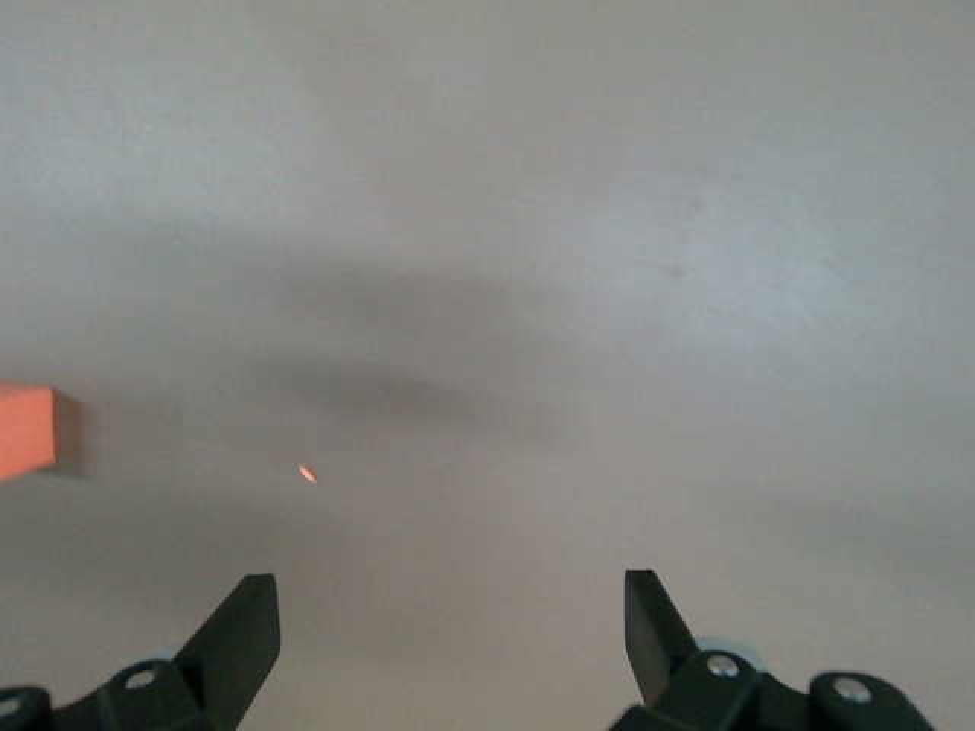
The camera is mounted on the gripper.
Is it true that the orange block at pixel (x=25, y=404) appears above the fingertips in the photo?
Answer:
Yes.
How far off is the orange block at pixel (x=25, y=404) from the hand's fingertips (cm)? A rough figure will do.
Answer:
Looks like 43 cm.
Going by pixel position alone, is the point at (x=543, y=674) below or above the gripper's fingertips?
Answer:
The point at (x=543, y=674) appears below the gripper's fingertips in the frame.
